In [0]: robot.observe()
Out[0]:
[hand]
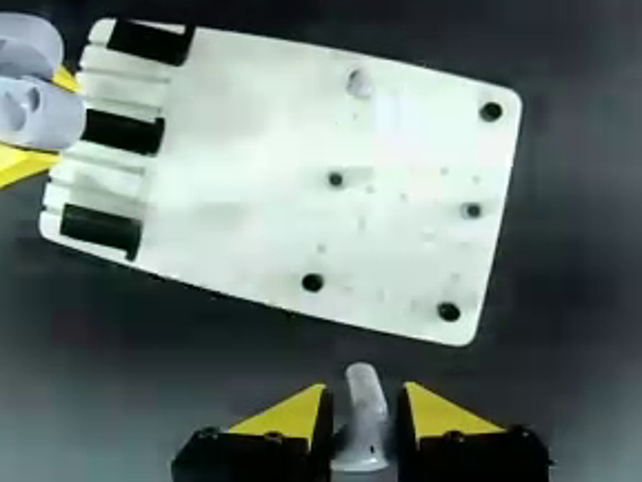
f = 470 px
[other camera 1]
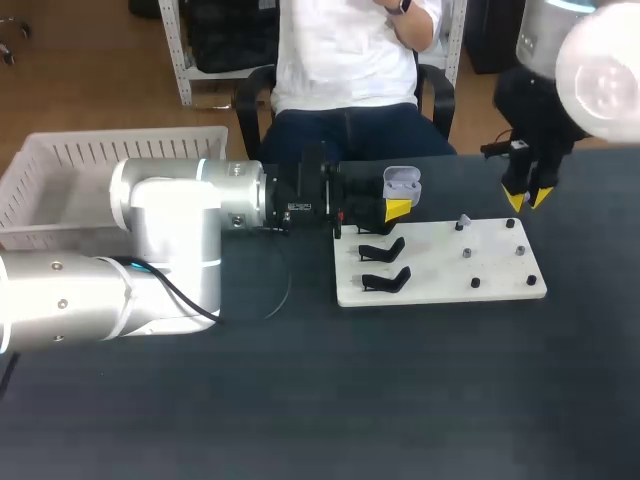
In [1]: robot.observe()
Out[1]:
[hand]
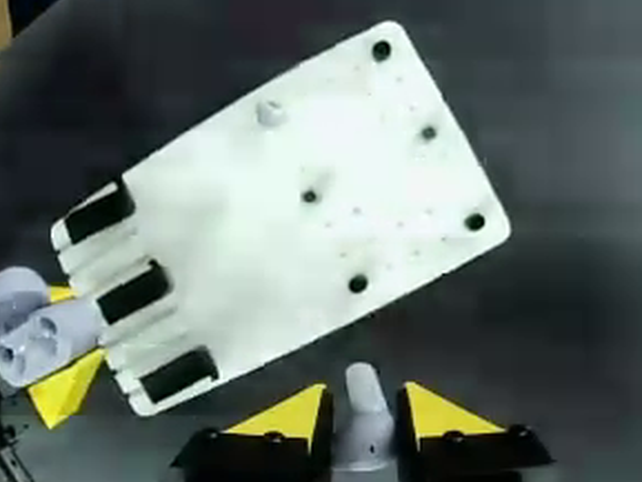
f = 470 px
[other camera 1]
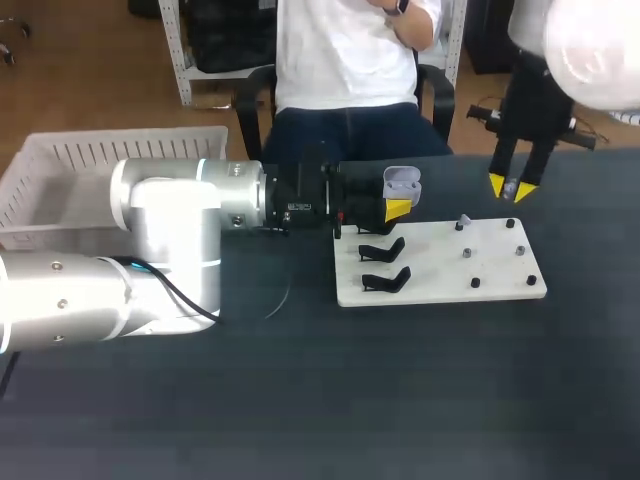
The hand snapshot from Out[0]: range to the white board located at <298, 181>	0.275 m
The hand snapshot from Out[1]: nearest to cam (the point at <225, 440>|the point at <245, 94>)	The point at <225, 440>
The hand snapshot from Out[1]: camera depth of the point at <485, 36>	0.275 m
